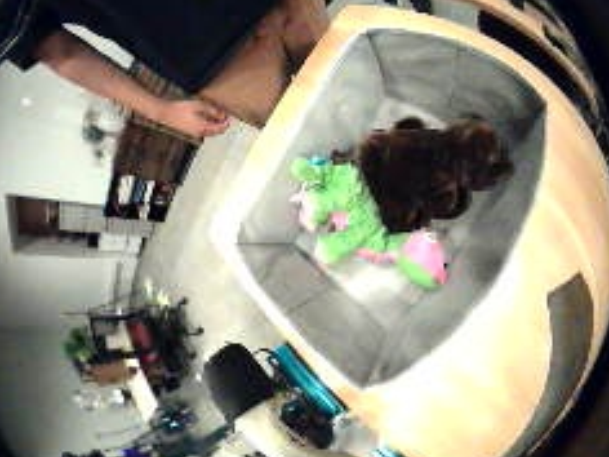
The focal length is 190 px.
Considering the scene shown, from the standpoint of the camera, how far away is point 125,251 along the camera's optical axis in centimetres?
229.1

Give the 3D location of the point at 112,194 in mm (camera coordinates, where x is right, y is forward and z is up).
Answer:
(-2199, 1546, 372)

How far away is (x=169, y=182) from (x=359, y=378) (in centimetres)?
245.2

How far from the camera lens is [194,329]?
176.7 cm

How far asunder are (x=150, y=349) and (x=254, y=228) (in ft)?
6.386

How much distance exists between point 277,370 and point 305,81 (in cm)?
72.1

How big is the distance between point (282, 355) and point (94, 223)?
2.733 m

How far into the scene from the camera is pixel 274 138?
41.3cm

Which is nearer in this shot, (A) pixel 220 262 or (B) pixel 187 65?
(B) pixel 187 65

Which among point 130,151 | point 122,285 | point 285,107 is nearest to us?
point 285,107

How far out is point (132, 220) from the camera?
77.13 inches

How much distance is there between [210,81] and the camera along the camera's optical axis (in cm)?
30.2

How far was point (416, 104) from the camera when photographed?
264 mm

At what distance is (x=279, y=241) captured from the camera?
329mm

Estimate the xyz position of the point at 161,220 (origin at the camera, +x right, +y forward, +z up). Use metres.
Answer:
(-1.900, 2.165, 0.086)

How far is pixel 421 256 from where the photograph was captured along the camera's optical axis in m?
0.231

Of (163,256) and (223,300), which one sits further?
(163,256)

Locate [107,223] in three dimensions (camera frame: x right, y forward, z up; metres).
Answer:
(-2.447, 1.662, 0.029)

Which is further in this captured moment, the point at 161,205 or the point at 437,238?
the point at 161,205

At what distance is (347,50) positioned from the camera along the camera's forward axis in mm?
176

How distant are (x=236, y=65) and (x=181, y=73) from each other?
0.367 ft

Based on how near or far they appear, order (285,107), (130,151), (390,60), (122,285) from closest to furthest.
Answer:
1. (390,60)
2. (285,107)
3. (130,151)
4. (122,285)

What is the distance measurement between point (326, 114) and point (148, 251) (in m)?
3.389
